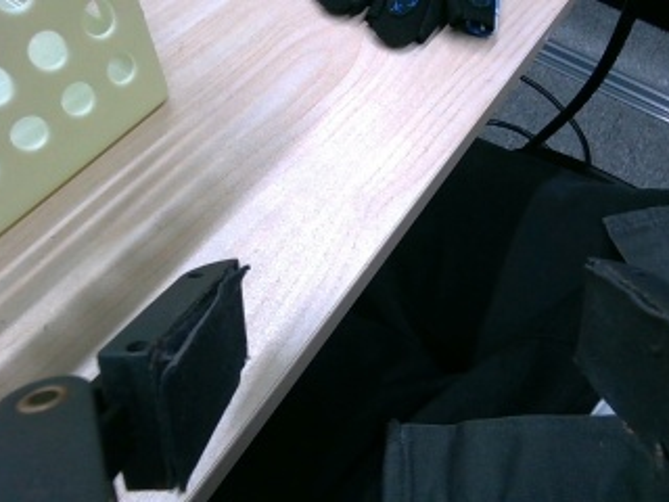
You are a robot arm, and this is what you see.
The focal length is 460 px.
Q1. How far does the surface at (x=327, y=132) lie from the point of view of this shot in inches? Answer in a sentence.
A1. The surface at (x=327, y=132) lies at roughly 6.0 inches from the camera.

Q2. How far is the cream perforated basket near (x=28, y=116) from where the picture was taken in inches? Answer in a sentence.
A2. Looking through the camera, the cream perforated basket near (x=28, y=116) is about 4.7 inches away.

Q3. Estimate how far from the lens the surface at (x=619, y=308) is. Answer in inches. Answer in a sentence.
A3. In camera coordinates, the surface at (x=619, y=308) has a depth of 3.0 inches.

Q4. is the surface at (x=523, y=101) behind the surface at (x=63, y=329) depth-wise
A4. Yes.

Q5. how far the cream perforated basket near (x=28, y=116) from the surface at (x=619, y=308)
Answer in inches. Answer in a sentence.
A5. Taking depth into account, the cream perforated basket near (x=28, y=116) and the surface at (x=619, y=308) are 5.5 inches apart.

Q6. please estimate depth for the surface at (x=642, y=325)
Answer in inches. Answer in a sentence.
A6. In this image, the depth of the surface at (x=642, y=325) is roughly 2.7 inches.

